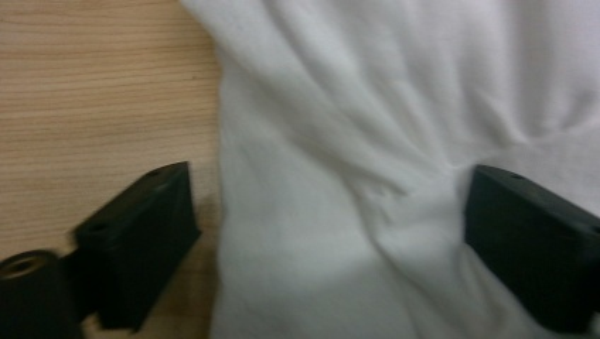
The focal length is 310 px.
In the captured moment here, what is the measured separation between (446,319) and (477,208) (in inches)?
1.27

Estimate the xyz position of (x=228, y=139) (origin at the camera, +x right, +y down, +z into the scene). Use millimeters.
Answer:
(-25, -11, 108)

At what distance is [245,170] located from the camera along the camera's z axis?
0.304ft

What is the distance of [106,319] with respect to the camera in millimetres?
65

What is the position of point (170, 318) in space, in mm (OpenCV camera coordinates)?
(-39, 45, 92)

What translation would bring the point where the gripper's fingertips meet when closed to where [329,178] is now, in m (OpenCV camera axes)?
(-0.001, -0.005, -0.020)

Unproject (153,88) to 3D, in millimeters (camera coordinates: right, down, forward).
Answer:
(-57, -32, 120)

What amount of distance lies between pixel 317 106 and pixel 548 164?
75 millimetres

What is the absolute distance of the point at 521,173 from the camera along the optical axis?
3.79 inches

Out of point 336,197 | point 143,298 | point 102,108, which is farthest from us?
point 102,108

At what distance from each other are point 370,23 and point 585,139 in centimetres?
8.0

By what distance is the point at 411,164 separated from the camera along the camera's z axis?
0.095 meters

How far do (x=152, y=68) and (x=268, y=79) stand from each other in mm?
55

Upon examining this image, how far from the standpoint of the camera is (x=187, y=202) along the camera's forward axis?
0.274ft

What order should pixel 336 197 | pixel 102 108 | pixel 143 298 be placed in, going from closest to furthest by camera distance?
pixel 143 298 < pixel 336 197 < pixel 102 108

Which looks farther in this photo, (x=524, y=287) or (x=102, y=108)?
(x=102, y=108)

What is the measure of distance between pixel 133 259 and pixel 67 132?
0.076m

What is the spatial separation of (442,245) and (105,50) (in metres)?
0.146

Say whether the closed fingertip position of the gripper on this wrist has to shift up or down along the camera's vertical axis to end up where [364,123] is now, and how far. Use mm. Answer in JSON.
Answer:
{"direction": "up", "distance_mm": 22}

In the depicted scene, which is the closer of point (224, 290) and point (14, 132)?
point (224, 290)

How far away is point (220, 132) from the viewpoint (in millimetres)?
114

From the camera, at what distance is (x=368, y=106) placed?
100 mm

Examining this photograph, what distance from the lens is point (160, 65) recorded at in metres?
0.124

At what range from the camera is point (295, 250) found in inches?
3.32

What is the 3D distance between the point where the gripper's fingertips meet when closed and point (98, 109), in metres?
0.091

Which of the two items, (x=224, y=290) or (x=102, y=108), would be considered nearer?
(x=224, y=290)

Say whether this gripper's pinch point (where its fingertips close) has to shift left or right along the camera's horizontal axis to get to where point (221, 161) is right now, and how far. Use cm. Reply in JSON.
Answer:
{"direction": "left", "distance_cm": 3.7}
